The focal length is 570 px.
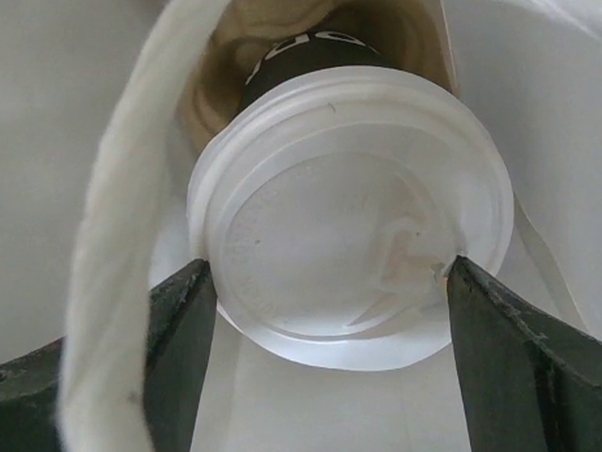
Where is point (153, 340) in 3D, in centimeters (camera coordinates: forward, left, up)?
(10.0, 2.5, -2.0)

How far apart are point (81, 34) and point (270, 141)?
0.138 meters

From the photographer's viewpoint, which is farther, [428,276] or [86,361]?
[428,276]

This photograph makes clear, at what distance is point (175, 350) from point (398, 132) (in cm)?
6.6

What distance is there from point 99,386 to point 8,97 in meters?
0.172

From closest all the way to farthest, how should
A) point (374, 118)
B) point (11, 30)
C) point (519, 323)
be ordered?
point (519, 323) → point (374, 118) → point (11, 30)

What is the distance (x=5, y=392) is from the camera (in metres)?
0.071

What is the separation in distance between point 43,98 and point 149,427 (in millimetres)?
166

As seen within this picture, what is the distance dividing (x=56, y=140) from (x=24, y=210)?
1.19 inches

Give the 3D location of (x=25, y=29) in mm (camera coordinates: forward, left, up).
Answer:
(213, 102, 73)

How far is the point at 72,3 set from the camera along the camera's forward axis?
0.722ft

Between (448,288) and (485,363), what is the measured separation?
3.8cm

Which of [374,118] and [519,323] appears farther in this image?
[374,118]

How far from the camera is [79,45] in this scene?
0.740 ft

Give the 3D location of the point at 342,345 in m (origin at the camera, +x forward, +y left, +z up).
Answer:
(0.148, -0.011, -0.031)

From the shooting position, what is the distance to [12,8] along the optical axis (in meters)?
0.208

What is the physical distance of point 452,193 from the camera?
13.2cm

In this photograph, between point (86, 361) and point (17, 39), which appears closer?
point (86, 361)

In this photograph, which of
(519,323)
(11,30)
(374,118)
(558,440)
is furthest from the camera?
(11,30)

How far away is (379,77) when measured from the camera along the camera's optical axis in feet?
0.408

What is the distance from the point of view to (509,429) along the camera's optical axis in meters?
0.095

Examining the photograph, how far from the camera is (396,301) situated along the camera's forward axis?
0.143 m

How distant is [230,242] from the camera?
138 millimetres
